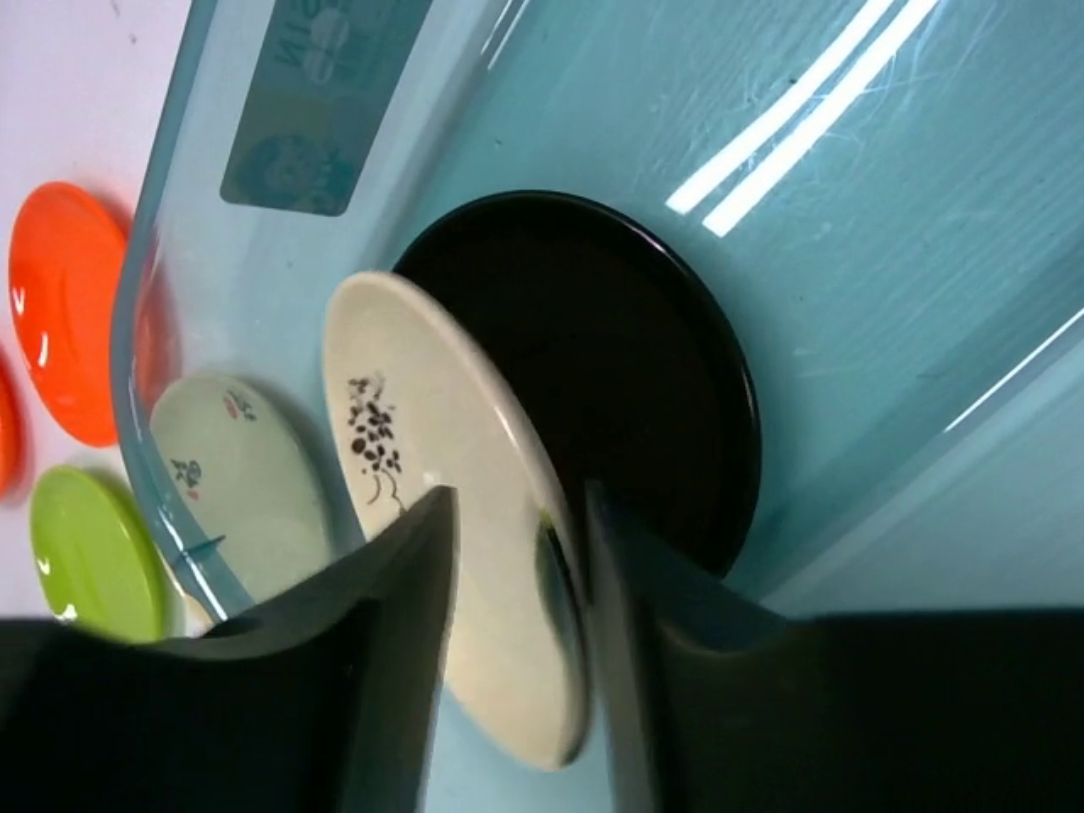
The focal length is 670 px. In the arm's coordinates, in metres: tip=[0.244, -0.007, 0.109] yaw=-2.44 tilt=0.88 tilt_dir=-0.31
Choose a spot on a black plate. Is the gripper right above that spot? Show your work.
Black plate: pixel (615, 348)
Where the gripper would land: (650, 442)
Error right in the image ~ -0.011 m
Error up in the image ~ 0.029 m
Image right, in the arm's axes = (cos(yaw), sin(yaw)) = (cos(-2.44), sin(-2.44)) = (-0.764, -0.645)
Image up, in the arm's axes = (-sin(yaw), cos(yaw)) = (0.645, -0.764)
Move = error right * image right + error up * image up = -0.011 * (-0.764, -0.645) + 0.029 * (0.645, -0.764) = (0.027, -0.015) m
Goal = tip + move = (0.244, -0.007) + (0.027, -0.015) = (0.271, -0.022) m
Length of the move = sqrt(0.027**2 + (-0.015)**2) = 0.031 m
Lined up (within 0.02 m)? 0.031 >= 0.02, so no
